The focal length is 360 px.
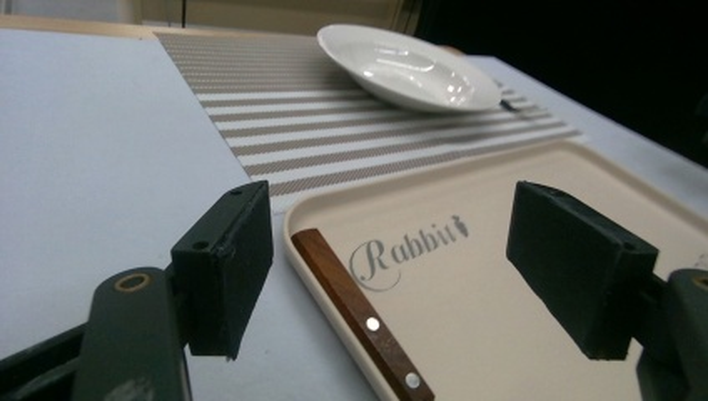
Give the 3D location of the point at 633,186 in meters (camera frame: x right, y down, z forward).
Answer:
(0.287, -0.015, 0.369)

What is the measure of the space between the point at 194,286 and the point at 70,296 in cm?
12.1

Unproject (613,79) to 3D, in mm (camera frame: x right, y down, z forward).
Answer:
(738, -345, 1021)

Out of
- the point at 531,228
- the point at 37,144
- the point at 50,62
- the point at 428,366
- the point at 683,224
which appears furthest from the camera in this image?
the point at 683,224

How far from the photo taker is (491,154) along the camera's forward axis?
1.070 ft

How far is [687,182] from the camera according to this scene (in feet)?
1.432

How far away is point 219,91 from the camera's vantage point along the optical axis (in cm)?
31.3

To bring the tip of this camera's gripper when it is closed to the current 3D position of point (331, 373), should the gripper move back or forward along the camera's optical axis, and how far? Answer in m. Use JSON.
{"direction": "forward", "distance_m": 0.039}

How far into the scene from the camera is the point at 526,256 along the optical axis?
95 mm

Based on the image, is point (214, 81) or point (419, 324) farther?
point (214, 81)

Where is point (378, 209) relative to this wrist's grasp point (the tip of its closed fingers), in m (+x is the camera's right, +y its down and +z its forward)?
(0.006, 0.004, 0.127)

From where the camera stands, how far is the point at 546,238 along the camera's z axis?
8.8 centimetres

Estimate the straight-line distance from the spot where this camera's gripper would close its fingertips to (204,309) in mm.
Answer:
61

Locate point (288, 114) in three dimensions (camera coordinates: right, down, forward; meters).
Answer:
(-0.057, -0.074, 0.312)

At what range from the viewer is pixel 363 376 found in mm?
153

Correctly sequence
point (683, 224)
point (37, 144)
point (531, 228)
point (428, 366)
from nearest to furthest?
point (531, 228) → point (428, 366) → point (37, 144) → point (683, 224)

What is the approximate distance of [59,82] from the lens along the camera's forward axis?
261 mm

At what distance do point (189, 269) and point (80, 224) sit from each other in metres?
0.150

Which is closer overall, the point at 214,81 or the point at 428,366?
the point at 428,366

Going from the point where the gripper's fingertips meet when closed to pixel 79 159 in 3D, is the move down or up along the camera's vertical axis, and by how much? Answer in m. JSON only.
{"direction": "up", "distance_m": 0.026}

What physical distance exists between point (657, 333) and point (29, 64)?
0.383 meters

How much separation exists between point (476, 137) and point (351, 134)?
147 millimetres

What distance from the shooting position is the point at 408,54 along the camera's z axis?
0.470 m

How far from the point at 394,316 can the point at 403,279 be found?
0.98 inches

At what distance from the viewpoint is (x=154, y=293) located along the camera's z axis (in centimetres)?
6.1

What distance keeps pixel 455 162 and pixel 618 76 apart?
40.43 inches

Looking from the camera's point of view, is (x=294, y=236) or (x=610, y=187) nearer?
(x=294, y=236)
